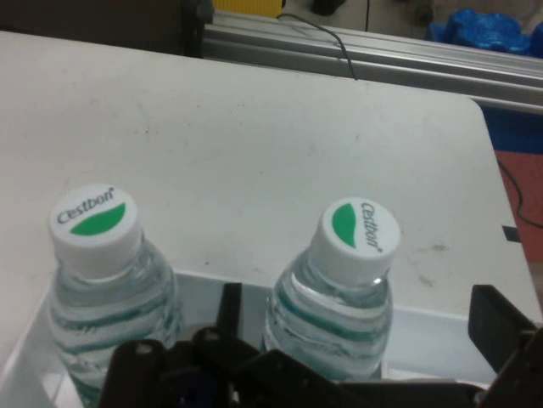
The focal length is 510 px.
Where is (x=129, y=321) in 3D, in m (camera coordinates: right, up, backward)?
(-0.057, -0.048, -0.208)

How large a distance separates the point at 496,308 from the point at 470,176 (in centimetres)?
36.5

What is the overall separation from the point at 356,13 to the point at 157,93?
5.294 feet

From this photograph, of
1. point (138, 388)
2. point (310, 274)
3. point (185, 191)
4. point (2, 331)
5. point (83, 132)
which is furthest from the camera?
point (83, 132)

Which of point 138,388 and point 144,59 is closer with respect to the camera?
point 138,388

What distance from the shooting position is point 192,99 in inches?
20.74

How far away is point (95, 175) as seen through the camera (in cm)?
44.6

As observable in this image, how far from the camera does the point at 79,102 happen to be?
0.508 metres

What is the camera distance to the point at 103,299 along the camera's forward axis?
0.199 meters

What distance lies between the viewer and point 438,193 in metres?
0.472

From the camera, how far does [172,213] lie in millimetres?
425

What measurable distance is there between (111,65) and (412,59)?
45.1 centimetres

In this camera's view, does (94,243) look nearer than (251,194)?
Yes

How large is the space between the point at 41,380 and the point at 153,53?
1.292 feet

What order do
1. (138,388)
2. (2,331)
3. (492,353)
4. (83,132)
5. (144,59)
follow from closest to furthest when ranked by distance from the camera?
(138,388)
(492,353)
(2,331)
(83,132)
(144,59)

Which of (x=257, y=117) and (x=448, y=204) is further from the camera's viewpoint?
(x=257, y=117)

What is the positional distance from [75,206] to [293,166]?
307 millimetres

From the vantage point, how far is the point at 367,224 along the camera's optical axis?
19.7 centimetres

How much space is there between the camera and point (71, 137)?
0.474 meters

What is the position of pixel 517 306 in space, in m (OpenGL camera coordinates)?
(0.190, -0.080, -0.401)

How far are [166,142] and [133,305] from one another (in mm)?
296

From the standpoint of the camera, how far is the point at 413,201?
460 millimetres

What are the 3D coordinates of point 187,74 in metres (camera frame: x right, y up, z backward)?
(-0.092, 0.140, -0.556)
